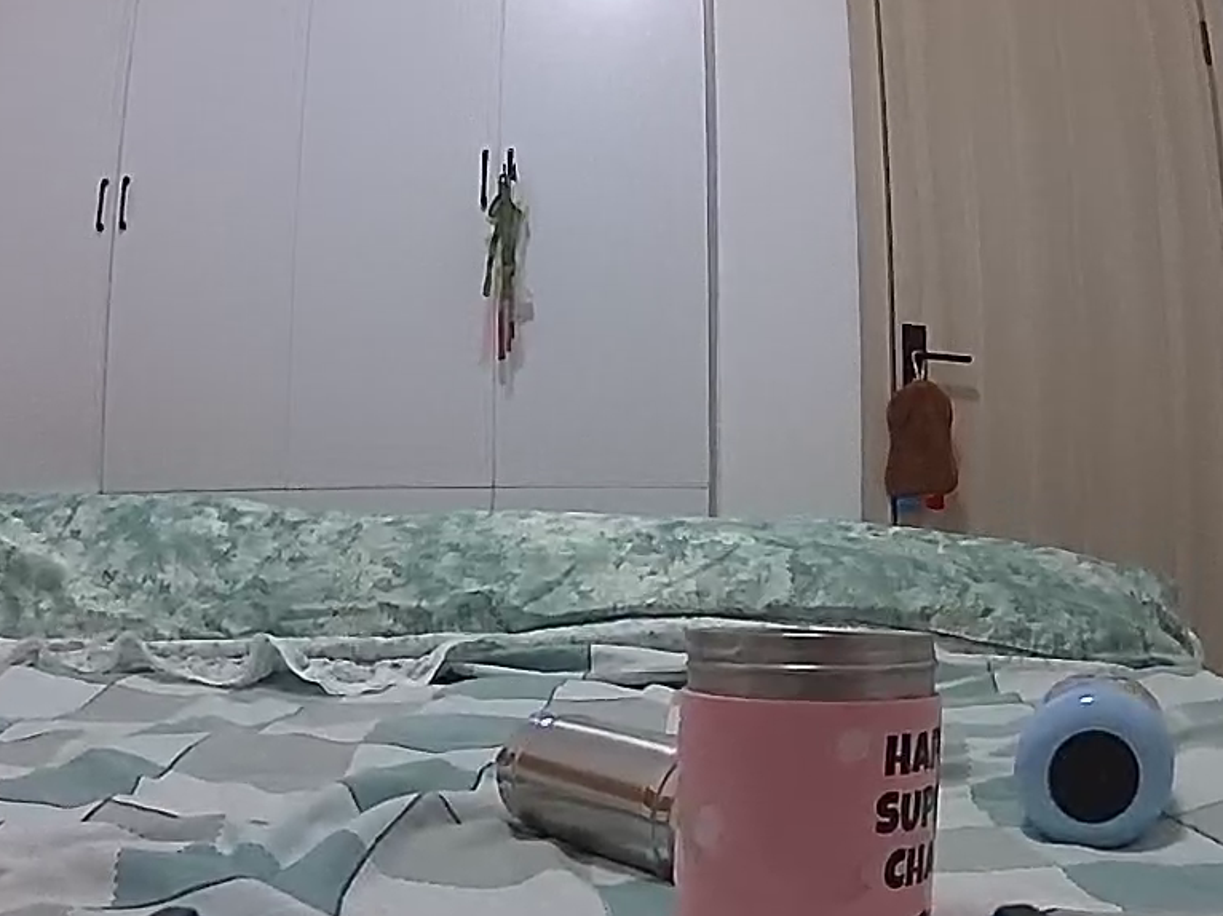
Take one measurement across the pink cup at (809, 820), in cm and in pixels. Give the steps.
Real span ≈ 7.7 cm
Endpoints: (676, 816), (934, 825)
Span in the image = √((934 - 676)² + (825 - 816)²) = 258 px
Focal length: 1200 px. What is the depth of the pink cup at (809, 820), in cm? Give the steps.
Distance = focal length · real span / span in the image = 1200 · 7.7 / 258 = 35.8 cm
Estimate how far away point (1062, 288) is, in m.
2.256
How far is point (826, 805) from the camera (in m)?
0.330
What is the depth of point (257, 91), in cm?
228.5
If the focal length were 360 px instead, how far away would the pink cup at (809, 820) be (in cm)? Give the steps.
Distance = focal length · real span / span in the image = 360 · 7.7 / 258 = 10.7 cm
